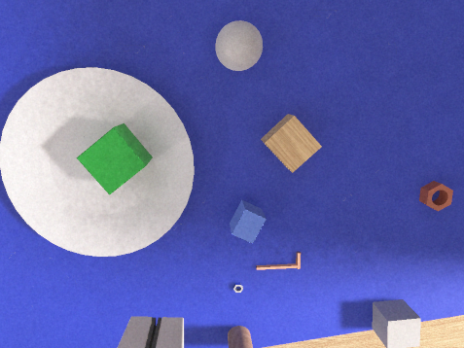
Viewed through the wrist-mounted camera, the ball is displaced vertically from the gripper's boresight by 11.5 cm up.
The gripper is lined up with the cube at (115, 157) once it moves 6.8 cm left and 2.0 cm up.
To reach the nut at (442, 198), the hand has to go right.
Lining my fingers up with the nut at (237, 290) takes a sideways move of 4.8 cm right.
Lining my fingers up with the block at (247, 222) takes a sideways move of 5.3 cm right.
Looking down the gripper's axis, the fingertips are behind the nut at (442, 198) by 25.5 cm.
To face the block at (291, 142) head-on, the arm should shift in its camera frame up.
